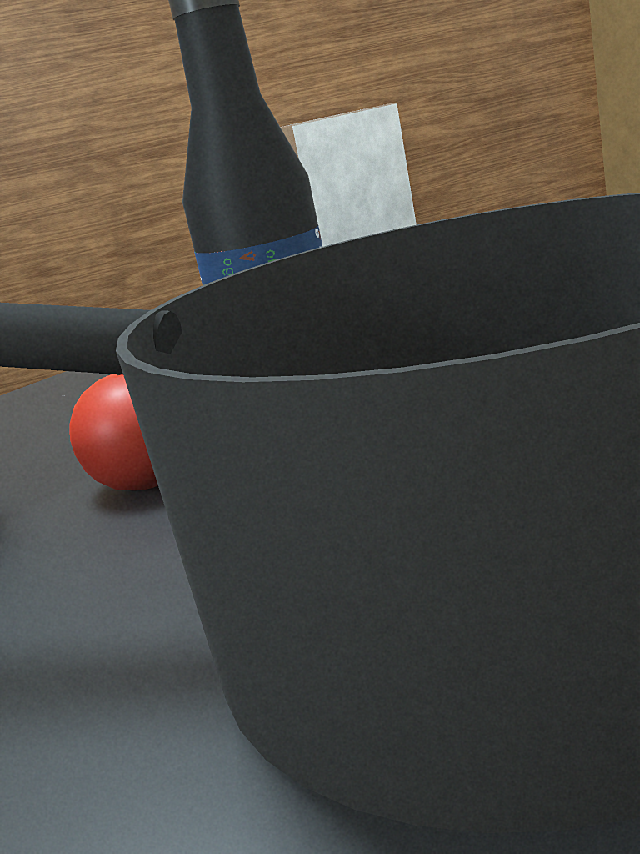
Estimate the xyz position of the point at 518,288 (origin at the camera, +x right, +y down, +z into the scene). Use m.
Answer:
(0.079, -0.055, 0.348)

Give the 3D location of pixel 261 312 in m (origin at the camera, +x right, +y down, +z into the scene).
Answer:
(-0.022, -0.043, 0.331)

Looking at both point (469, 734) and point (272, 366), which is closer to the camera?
point (469, 734)

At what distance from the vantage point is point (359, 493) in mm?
179

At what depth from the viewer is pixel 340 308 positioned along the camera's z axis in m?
0.35

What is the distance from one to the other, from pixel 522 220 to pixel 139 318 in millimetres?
155

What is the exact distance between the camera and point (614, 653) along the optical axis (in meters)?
0.18

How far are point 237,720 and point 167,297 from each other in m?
2.65

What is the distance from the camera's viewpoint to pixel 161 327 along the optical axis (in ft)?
0.92

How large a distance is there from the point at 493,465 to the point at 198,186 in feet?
0.86

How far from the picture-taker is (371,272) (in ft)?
1.15

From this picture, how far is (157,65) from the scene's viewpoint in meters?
2.62

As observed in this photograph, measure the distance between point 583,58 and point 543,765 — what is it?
3238 mm

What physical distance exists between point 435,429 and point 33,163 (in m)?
2.69

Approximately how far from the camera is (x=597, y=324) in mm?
337

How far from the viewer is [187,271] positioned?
2.81 metres

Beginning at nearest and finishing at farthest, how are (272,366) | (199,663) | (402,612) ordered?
(402,612) → (199,663) → (272,366)

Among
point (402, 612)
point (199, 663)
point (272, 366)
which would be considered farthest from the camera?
point (272, 366)

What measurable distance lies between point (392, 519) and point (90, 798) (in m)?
0.13

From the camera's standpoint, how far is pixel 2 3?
8.084 ft

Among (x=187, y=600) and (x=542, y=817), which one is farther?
(x=187, y=600)

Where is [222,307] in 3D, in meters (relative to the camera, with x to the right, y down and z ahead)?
(-0.035, -0.043, 0.316)
